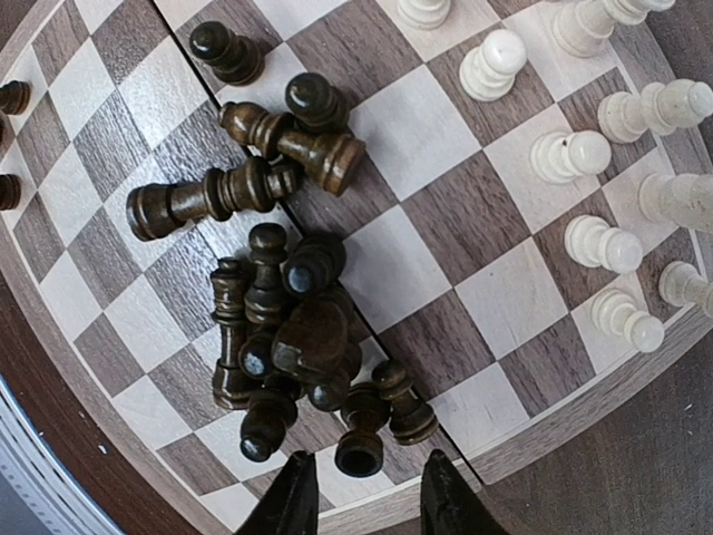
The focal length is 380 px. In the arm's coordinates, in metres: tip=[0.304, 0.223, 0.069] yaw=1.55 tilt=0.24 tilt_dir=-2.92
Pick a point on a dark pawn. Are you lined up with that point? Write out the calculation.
Dark pawn: pixel (414, 422)
Spot straight below the gripper: (368, 460)
Error right in the picture ~ 0.013 m
Error up in the picture ~ 0.002 m
Picture right, in the arm's axes = (cos(yaw), sin(yaw)) = (cos(1.55), sin(1.55)) = (0.021, 1.000)
Picture up, in the arm's axes = (-sin(yaw), cos(yaw)) = (-1.000, 0.021)
Move = error right * picture right + error up * picture up = 0.013 * (0.021, 1.000) + 0.002 * (-1.000, 0.021) = (-0.002, 0.013) m
New position = tip + move = (0.304, 0.223) + (-0.002, 0.013) = (0.302, 0.236) m
Length of the move = sqrt((-0.002)**2 + 0.013**2) = 0.013 m
Lined up (within 0.02 m)? 0.013 < 0.02, so yes
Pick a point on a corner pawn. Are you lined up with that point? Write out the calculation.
Corner pawn: pixel (617, 317)
Spot straight below the gripper: (368, 460)
Error right in the picture ~ 0.079 m
Error up in the picture ~ 0.034 m
Picture right, in the arm's axes = (cos(yaw), sin(yaw)) = (cos(1.55), sin(1.55)) = (0.021, 1.000)
Picture up, in the arm's axes = (-sin(yaw), cos(yaw)) = (-1.000, 0.021)
Move = error right * picture right + error up * picture up = 0.079 * (0.021, 1.000) + 0.034 * (-1.000, 0.021) = (-0.032, 0.080) m
New position = tip + move = (0.304, 0.223) + (-0.032, 0.080) = (0.272, 0.303) m
Length of the move = sqrt((-0.032)**2 + 0.080**2) = 0.086 m
Lined up (within 0.02 m)? 0.086 >= 0.02, so no
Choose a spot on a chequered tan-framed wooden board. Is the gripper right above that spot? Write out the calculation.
Chequered tan-framed wooden board: pixel (464, 283)
Spot straight below the gripper: (368, 460)
Error right in the picture ~ 0.028 m
Error up in the picture ~ 0.044 m
Picture right, in the arm's axes = (cos(yaw), sin(yaw)) = (cos(1.55), sin(1.55)) = (0.021, 1.000)
Picture up, in the arm's axes = (-sin(yaw), cos(yaw)) = (-1.000, 0.021)
Move = error right * picture right + error up * picture up = 0.028 * (0.021, 1.000) + 0.044 * (-1.000, 0.021) = (-0.043, 0.029) m
New position = tip + move = (0.304, 0.223) + (-0.043, 0.029) = (0.261, 0.252) m
Length of the move = sqrt((-0.043)**2 + 0.029**2) = 0.052 m
Lined up (within 0.02 m)? 0.052 >= 0.02, so no
